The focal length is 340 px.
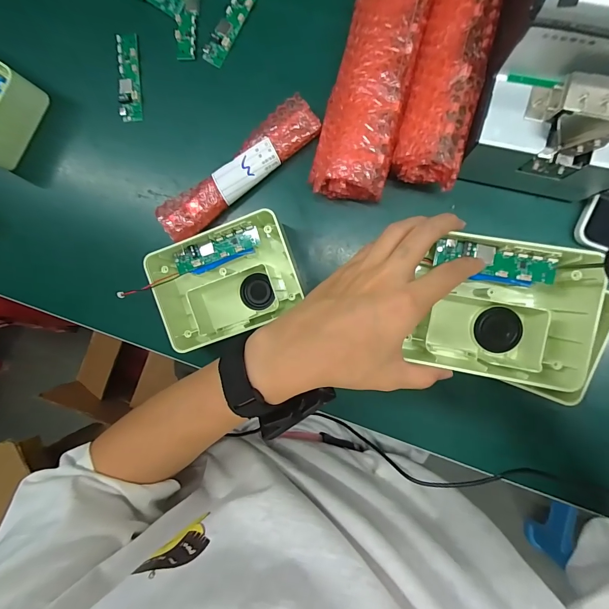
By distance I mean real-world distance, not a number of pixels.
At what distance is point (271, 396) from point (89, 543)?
0.158m

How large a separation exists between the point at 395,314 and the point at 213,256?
206 mm

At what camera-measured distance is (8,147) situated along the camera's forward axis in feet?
1.272

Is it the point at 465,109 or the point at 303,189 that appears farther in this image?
the point at 303,189

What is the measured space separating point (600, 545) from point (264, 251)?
39.5 centimetres

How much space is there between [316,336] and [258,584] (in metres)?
0.155

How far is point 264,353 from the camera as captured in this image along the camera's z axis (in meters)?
0.245

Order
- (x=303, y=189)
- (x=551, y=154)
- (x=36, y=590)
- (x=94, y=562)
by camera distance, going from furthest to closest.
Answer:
(x=303, y=189) > (x=551, y=154) > (x=94, y=562) > (x=36, y=590)

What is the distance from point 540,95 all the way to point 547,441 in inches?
12.26

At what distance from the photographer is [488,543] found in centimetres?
27.3

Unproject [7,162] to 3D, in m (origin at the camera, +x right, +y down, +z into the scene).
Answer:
(-0.341, -0.163, 0.393)

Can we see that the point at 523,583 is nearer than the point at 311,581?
No

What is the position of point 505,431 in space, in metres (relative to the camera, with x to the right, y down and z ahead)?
(0.209, 0.132, 0.356)

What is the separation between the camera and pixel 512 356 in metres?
0.299

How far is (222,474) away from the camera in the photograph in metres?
0.350

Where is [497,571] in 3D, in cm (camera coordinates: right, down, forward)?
(14.3, 19.7, 25.2)

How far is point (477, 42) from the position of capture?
27.6 centimetres

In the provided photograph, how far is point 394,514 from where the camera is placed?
288 millimetres

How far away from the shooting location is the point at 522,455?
13.62 inches

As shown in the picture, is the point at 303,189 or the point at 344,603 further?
the point at 303,189

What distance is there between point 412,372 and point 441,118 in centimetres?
20.3

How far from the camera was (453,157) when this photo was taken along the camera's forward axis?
0.928 feet

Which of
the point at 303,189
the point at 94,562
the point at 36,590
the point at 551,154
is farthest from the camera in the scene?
the point at 303,189
